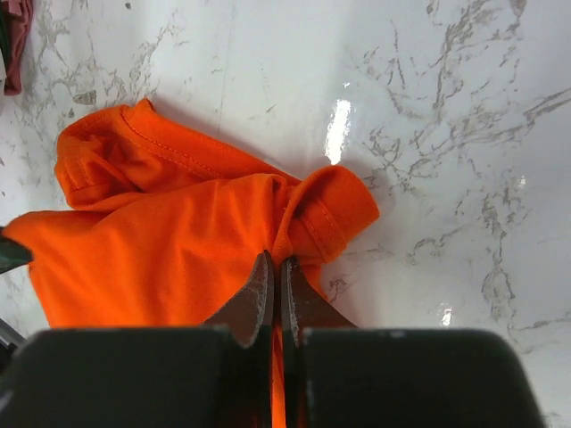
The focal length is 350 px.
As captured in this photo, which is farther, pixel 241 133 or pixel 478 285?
pixel 241 133

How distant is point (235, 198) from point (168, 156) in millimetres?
55

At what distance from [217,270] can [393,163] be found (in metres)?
0.095

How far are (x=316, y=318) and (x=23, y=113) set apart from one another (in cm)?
30.2

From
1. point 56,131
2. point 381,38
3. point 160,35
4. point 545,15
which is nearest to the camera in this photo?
point 545,15

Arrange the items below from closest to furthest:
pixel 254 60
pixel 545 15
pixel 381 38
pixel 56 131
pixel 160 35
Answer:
pixel 545 15 < pixel 381 38 < pixel 254 60 < pixel 160 35 < pixel 56 131

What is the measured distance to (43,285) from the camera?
0.667ft

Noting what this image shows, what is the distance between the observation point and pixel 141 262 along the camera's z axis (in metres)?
0.173

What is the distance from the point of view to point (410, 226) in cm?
14.9

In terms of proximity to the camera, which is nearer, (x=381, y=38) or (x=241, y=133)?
(x=381, y=38)

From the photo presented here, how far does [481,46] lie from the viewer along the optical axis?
0.394 ft

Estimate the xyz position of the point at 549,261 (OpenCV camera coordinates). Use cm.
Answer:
(9.8, 1.7, 12.8)

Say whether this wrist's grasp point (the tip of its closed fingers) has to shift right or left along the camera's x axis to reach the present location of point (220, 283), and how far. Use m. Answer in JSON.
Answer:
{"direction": "left", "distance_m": 0.029}

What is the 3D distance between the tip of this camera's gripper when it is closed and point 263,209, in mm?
24

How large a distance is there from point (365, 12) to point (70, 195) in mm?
179

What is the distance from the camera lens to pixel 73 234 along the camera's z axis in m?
0.184

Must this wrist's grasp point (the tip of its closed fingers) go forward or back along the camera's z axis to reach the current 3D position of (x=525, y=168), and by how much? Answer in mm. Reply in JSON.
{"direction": "back", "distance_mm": 25}

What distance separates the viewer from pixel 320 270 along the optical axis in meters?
0.172

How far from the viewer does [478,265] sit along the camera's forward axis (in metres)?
0.140

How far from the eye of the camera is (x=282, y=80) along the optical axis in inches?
6.26

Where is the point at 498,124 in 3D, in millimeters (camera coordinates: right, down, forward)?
(77, -32, 124)

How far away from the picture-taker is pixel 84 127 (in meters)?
0.207

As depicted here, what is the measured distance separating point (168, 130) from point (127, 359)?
0.564 ft

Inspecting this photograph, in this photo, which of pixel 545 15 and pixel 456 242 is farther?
pixel 456 242

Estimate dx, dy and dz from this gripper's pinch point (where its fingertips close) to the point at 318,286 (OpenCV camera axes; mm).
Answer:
(20, 15, 27)

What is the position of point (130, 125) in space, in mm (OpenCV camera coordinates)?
(-87, -51, 197)

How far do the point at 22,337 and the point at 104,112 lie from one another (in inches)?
13.53
